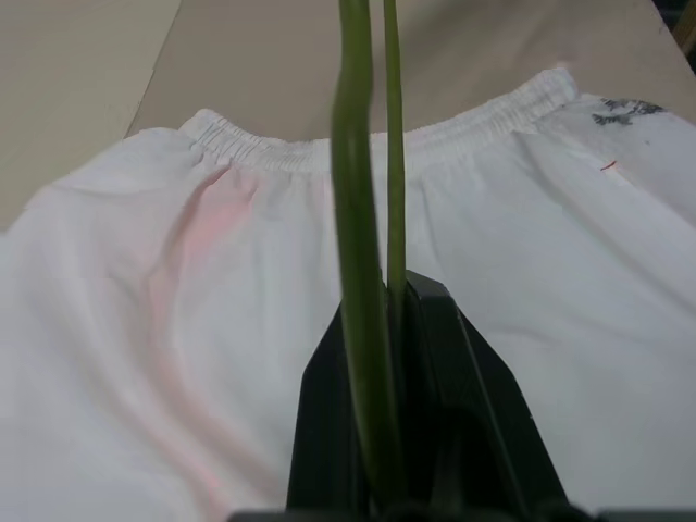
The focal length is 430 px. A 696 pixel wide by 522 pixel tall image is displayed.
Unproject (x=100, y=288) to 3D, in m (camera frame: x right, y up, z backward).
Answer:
(-0.133, -0.014, -0.231)

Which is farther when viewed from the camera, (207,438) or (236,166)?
(236,166)

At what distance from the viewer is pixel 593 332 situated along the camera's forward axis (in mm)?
182

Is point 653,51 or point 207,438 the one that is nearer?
point 207,438

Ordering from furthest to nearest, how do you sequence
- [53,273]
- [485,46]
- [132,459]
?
1. [485,46]
2. [53,273]
3. [132,459]

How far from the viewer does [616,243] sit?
0.641 feet

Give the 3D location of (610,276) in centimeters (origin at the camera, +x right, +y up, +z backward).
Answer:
(11.8, -0.6, -19.0)

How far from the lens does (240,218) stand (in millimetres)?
241

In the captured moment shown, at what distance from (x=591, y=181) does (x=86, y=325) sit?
0.270 m

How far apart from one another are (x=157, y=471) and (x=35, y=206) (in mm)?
179

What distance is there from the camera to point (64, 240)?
0.242 meters

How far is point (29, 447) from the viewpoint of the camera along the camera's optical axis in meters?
0.200

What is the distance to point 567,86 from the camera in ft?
0.751

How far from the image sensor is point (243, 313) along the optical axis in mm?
210

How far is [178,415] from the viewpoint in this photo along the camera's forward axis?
192 millimetres

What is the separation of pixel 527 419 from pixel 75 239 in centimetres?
25.7

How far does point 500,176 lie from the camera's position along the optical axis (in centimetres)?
22.6

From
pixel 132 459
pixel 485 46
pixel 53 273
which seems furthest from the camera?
pixel 485 46

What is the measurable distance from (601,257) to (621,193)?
3.6 cm

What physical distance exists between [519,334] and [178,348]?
160 mm

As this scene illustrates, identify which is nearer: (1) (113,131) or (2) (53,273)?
(2) (53,273)

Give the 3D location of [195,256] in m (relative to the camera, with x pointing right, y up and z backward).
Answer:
(-0.083, 0.004, -0.236)

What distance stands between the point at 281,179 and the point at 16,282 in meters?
0.161
